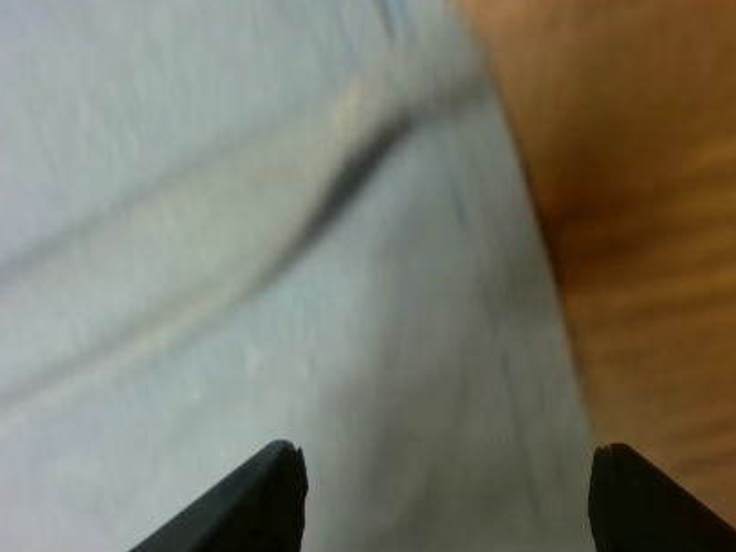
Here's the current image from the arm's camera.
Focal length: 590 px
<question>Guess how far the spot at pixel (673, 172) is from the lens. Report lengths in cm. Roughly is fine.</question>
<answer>12 cm</answer>
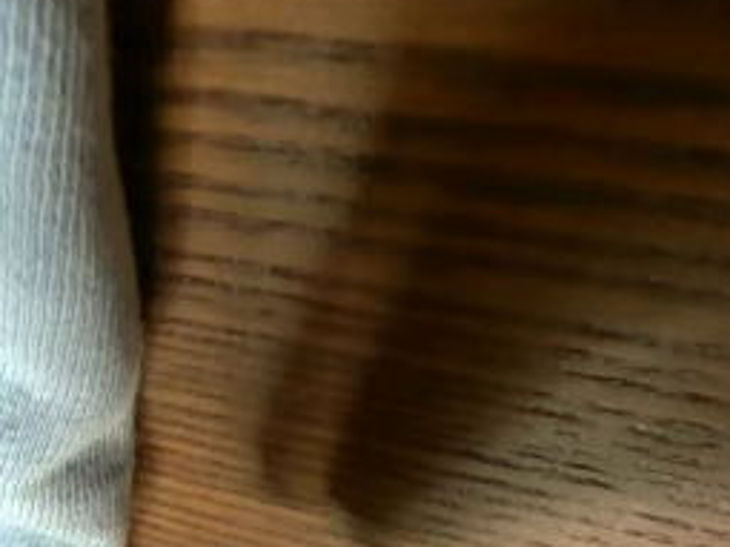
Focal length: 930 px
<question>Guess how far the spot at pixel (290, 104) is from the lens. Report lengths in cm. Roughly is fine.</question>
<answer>7 cm</answer>
